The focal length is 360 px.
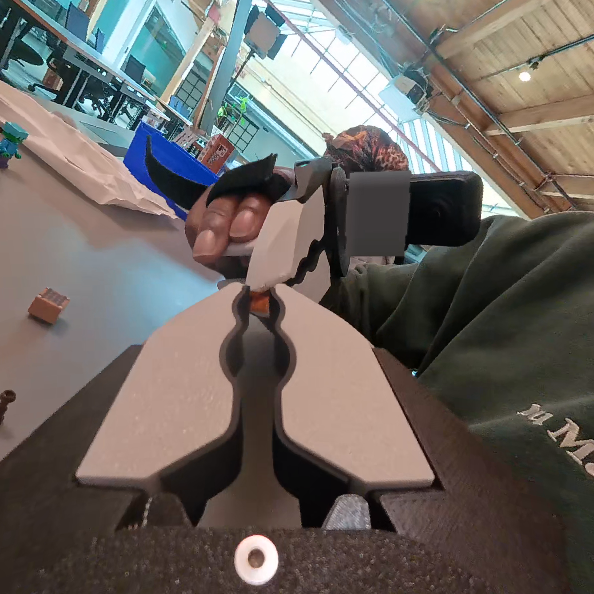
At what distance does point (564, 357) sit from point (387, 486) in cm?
29.1

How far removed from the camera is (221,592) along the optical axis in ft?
0.141

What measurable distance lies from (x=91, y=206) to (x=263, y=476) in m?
0.365

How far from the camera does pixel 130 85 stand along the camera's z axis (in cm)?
385.6

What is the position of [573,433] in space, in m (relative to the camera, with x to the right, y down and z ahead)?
(0.169, 0.087, 0.238)

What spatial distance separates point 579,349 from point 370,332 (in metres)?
0.207

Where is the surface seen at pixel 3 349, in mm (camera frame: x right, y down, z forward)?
(-157, 29, 173)

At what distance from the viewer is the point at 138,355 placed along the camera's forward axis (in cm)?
8.6

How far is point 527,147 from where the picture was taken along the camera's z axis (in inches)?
203.51

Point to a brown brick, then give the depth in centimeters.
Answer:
(48,304), 20.3 centimeters

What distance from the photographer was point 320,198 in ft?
0.677

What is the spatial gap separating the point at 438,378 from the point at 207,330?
304 mm

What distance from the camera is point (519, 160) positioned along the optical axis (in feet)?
17.428

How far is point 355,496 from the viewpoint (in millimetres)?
61

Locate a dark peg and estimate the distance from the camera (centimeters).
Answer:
(0, 408), 13.7 centimeters

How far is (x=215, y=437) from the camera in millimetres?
67
